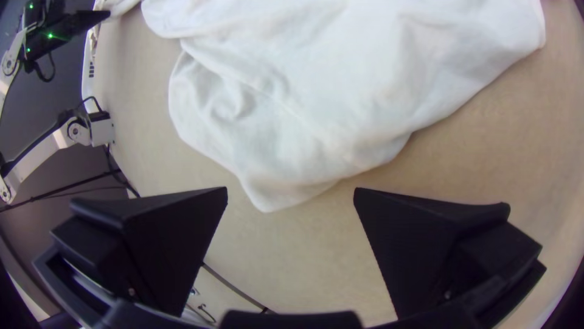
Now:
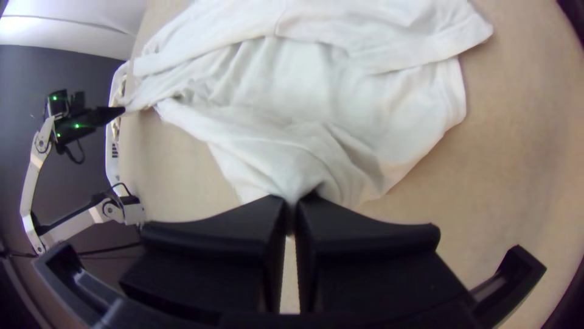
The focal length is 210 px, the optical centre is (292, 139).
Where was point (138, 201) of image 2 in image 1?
[108, 116]
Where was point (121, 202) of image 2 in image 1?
[89, 120]
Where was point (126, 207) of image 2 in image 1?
[94, 125]
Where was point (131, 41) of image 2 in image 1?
out of view
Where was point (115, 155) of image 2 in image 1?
[92, 74]
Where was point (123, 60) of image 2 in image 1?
out of view
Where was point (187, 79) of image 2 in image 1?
out of view
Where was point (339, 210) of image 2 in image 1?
on the gripper
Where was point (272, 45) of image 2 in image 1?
out of view
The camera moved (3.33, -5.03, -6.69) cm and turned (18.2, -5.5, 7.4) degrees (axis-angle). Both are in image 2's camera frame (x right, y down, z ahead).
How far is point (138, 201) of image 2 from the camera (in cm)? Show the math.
In image 1: (108, 116)
Lens distortion: too large to triangulate
Estimated depth: about 42.6 cm
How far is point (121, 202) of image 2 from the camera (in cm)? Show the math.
In image 1: (89, 120)
Lens distortion: too large to triangulate
Estimated depth: about 38.4 cm
